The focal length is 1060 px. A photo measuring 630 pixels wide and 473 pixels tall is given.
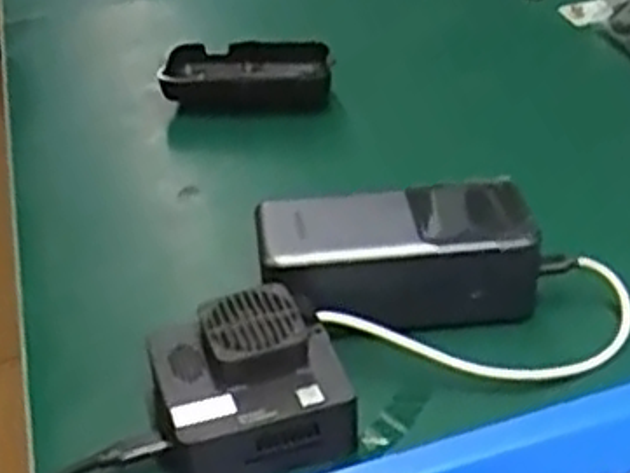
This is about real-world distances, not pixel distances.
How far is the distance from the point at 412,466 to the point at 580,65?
1.355 ft

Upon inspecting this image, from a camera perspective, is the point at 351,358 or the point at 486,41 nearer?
the point at 351,358

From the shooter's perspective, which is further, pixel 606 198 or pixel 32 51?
pixel 32 51

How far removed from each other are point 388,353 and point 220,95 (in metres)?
0.27

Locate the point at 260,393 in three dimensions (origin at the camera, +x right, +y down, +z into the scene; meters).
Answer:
(-0.023, 0.066, 0.446)

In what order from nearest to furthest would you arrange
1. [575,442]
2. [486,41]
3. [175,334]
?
1. [575,442]
2. [175,334]
3. [486,41]

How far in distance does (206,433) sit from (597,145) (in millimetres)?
363

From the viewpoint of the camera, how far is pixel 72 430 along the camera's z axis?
18.02 inches

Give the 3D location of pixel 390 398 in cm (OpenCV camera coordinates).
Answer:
(3.4, 7.3, 48.3)

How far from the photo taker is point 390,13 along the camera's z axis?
0.80 m

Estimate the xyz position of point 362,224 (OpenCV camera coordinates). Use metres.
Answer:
(0.022, -0.006, 0.508)

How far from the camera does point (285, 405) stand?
1.444ft

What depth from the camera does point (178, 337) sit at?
1.552 ft

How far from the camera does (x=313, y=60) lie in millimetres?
696

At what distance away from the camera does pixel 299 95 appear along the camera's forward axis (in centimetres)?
69.3

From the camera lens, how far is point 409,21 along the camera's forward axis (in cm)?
78.6

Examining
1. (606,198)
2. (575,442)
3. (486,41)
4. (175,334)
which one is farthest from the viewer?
(486,41)

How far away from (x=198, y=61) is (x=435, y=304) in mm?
287

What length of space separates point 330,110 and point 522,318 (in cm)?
21.9

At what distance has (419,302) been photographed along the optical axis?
502 millimetres

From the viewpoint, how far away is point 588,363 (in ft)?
1.63

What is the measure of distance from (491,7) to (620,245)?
21.7 centimetres

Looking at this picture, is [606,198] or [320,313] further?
[606,198]
